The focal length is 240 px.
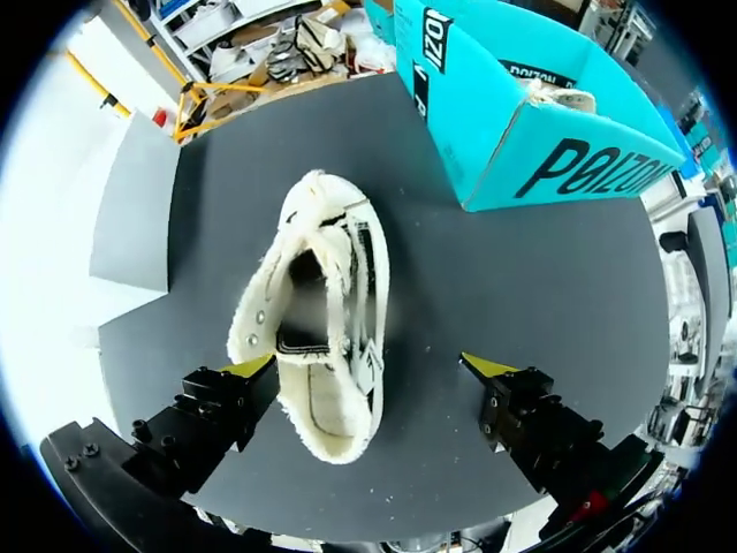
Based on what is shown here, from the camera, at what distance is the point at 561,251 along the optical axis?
8.57 inches

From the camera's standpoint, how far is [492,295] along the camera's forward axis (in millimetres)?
220

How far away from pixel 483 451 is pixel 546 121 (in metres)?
0.300

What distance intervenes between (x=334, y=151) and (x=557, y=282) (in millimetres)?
305

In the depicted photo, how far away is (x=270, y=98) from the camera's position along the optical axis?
4.190 ft

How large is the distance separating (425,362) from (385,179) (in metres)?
0.196

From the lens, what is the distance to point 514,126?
0.109 m

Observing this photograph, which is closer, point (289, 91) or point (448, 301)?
point (448, 301)

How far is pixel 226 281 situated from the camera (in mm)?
254

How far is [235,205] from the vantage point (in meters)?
0.272

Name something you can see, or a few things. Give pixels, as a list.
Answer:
- shoe (317, 347)

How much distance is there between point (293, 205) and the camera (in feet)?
0.612

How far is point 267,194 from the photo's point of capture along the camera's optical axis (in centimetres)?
26.8

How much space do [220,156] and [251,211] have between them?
142mm

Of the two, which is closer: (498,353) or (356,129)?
(498,353)

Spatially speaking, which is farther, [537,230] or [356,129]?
[356,129]

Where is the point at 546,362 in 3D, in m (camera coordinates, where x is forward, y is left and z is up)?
(0.199, -0.191, -0.096)

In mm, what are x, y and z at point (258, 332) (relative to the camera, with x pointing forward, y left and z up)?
(154, 78, -41)
